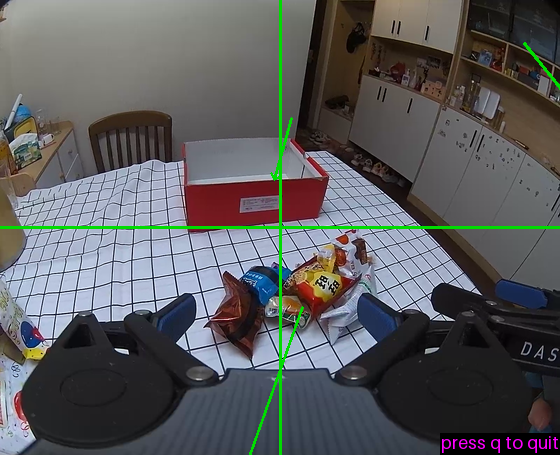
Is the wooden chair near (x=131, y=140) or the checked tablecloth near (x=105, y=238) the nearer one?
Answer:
the checked tablecloth
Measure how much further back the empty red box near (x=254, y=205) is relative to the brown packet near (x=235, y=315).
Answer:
0.182 meters
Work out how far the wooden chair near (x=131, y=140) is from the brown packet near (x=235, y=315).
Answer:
1.186 meters
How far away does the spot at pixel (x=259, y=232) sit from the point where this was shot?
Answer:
0.509 meters
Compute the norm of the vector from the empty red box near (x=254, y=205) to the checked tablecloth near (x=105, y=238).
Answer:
0.304 meters
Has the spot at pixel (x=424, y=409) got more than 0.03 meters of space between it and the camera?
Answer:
yes
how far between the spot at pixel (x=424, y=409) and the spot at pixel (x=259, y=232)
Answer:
0.474 meters
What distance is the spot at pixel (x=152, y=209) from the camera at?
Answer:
0.522 meters
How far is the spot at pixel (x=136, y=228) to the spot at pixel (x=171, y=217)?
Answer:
0.077 meters
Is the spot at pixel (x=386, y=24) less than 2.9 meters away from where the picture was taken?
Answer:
yes
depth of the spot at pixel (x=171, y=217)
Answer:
0.510 meters
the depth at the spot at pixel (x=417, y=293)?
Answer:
0.428 meters
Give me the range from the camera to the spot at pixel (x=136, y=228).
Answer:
0.472 meters
